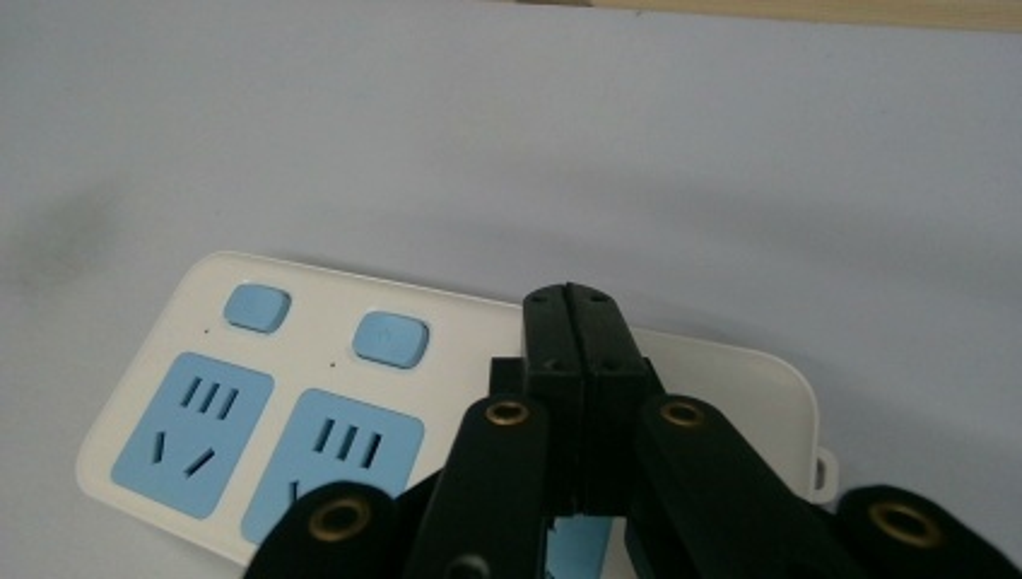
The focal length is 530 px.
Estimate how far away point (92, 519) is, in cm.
15.5
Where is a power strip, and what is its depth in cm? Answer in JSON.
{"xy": [307, 377], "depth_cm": 12.6}
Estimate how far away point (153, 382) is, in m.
0.14
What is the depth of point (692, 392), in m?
0.11
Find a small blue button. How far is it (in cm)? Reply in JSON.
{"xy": [391, 336], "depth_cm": 12.5}
